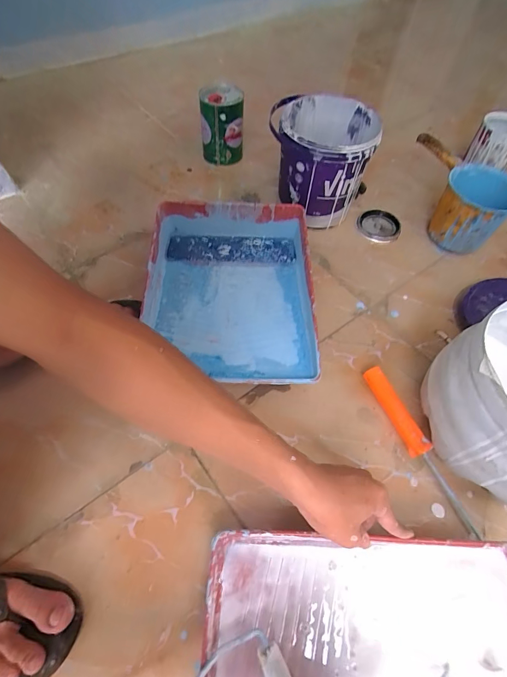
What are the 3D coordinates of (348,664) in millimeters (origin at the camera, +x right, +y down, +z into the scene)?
(99, 338, 365)

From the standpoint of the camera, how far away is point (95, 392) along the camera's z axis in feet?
0.94

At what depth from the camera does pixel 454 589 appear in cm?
41.0

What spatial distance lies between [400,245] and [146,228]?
539 mm

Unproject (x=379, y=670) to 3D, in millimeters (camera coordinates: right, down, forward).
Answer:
(131, 344, 365)

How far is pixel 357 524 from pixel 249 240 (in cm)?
56.5

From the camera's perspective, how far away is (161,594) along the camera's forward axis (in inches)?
16.43

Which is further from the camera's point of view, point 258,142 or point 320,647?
point 258,142

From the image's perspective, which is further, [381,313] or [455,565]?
[381,313]

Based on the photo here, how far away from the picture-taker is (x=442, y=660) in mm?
377

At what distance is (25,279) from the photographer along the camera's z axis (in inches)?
9.40

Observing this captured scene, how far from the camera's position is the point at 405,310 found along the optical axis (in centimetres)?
66.2

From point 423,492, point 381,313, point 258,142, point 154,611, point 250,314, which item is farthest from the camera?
point 258,142

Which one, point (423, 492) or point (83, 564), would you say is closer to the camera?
point (83, 564)

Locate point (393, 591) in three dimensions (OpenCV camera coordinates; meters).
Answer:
(0.162, 0.293, 0.407)

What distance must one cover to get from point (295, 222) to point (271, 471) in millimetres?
519

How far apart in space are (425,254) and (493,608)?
0.60 metres

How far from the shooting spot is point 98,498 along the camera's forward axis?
47.0cm

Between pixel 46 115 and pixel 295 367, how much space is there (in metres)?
1.00

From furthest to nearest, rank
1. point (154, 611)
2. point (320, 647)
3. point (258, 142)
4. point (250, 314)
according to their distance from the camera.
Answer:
1. point (258, 142)
2. point (250, 314)
3. point (154, 611)
4. point (320, 647)

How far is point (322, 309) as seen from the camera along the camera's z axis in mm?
654

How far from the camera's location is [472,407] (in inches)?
16.11

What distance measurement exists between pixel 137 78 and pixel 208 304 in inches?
33.15
